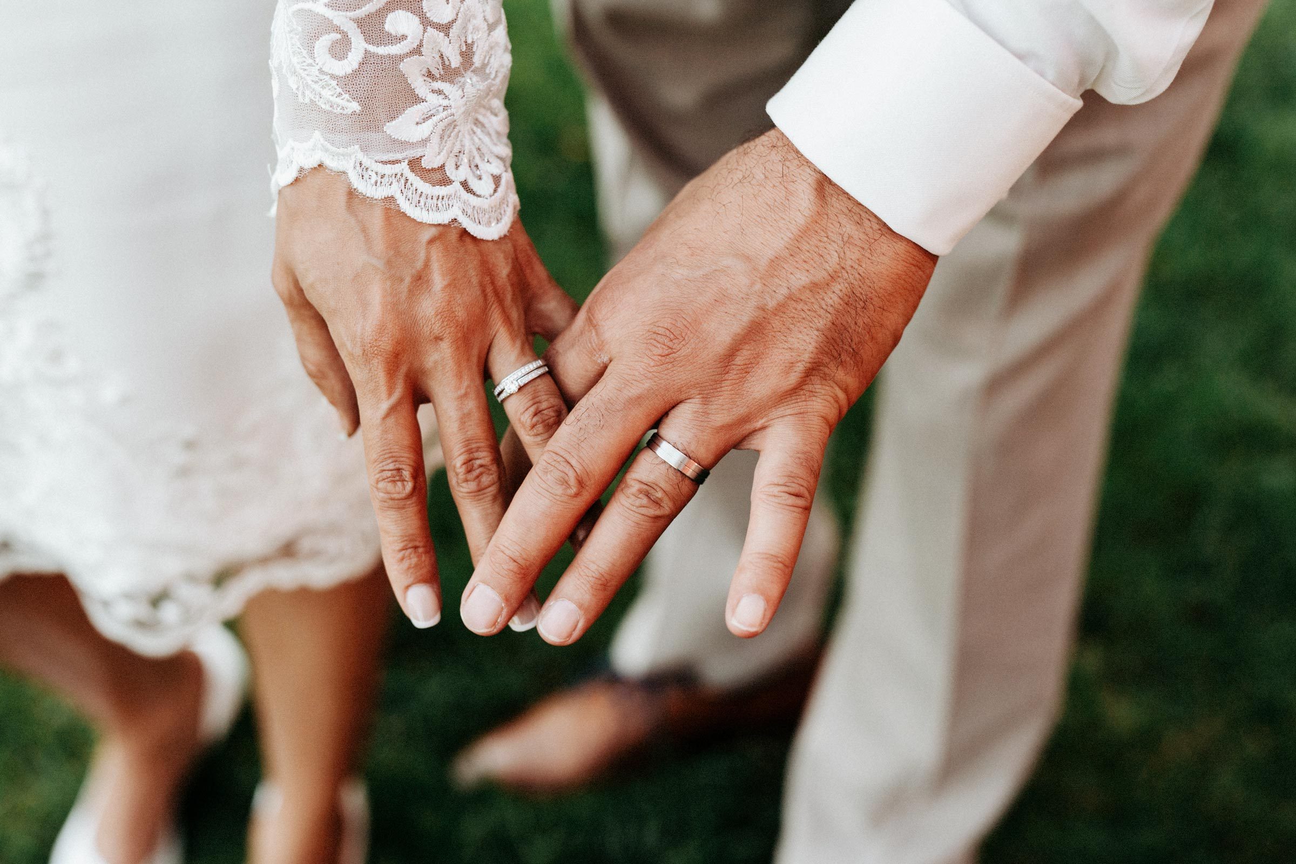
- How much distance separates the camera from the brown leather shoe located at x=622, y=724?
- It's about 93.0 centimeters away.
